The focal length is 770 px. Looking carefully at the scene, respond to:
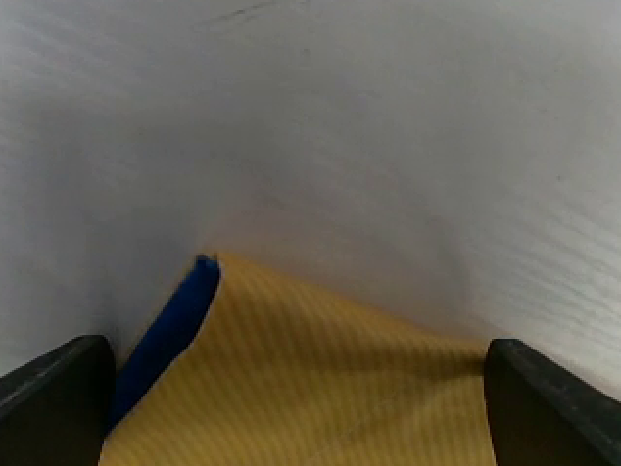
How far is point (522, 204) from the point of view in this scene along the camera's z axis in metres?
0.140

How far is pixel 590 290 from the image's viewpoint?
0.150 metres

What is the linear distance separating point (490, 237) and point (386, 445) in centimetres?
4.5

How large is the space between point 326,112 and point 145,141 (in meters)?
0.030

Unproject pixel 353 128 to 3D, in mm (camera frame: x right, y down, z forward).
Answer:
(7, -18, 130)

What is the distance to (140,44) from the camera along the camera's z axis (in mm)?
121

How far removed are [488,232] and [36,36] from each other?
0.275 ft

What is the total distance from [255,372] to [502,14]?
0.074 metres

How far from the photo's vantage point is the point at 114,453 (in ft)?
0.470

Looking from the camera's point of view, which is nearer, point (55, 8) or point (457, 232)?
point (55, 8)

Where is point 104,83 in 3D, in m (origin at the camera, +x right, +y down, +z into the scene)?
(-0.032, -0.024, 0.123)

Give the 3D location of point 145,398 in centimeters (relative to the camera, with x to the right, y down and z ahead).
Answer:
(-3.0, 3.0, 14.0)

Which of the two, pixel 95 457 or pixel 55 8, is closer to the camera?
pixel 55 8

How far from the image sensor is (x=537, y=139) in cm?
13.4

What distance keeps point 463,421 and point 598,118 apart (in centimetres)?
6.3

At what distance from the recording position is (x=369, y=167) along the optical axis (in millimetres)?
134

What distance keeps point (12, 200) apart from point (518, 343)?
0.299 ft

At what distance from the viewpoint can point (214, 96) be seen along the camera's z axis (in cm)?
12.6

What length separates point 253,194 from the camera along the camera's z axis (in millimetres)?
134

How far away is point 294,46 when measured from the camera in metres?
0.123
